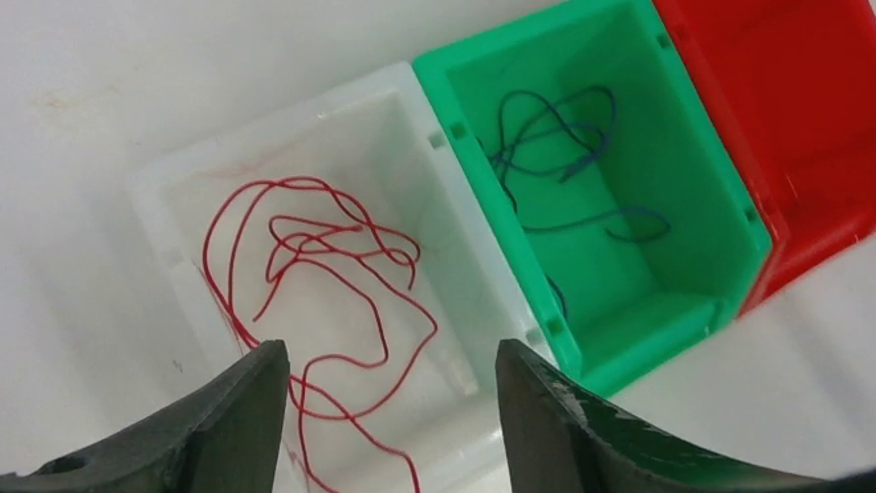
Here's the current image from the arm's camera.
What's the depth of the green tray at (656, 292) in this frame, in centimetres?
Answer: Maybe 32.6 cm.
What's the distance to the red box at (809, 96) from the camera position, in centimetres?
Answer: 32.2 cm, roughly.
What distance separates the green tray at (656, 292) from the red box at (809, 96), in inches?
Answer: It comes to 5.6 in.
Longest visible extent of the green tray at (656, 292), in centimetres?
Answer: close to 17.7 cm
